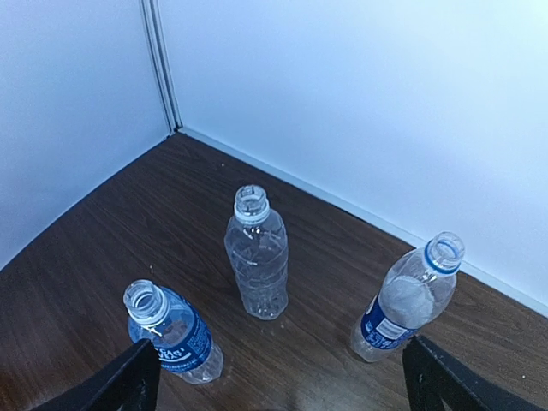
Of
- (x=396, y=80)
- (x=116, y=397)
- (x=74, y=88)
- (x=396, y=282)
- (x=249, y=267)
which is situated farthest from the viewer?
(x=74, y=88)

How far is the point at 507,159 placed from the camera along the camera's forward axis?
301 millimetres

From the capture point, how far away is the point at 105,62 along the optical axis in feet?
1.66

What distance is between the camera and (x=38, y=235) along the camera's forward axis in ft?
1.53

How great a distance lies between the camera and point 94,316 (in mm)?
367

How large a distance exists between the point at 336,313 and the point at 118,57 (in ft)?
2.19

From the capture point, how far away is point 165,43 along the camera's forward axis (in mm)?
578

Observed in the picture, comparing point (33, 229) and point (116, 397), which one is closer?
point (116, 397)

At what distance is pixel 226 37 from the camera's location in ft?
1.55

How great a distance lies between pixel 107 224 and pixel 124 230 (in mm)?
47

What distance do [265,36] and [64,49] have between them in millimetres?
405

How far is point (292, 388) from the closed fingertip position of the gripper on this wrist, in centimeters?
28.4

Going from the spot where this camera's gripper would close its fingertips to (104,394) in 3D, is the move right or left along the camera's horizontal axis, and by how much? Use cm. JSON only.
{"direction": "left", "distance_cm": 4.8}

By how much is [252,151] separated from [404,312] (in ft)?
1.60

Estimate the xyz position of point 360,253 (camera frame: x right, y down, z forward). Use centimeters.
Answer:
(13.4, 8.1, 45.4)

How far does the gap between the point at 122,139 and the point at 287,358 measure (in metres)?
0.61

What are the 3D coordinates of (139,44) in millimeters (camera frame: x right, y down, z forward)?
(-323, -371, 552)

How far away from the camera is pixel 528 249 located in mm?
339

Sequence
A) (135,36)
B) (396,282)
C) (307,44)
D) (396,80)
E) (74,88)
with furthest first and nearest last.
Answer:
(135,36) → (74,88) → (307,44) → (396,80) → (396,282)

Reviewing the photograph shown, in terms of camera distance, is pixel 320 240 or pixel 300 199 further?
pixel 300 199

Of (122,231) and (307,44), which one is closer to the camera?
(307,44)

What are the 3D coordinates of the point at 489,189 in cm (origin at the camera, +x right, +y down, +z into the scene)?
(30.4, -2.0, 34.2)

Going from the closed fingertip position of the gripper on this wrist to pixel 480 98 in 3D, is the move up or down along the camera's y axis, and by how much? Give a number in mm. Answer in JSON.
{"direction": "up", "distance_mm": 185}

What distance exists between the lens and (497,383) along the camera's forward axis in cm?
28.2

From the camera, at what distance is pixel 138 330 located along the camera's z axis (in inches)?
7.71

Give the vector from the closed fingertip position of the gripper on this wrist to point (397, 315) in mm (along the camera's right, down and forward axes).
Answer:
(104, 44, 137)

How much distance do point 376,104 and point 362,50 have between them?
8.0 cm
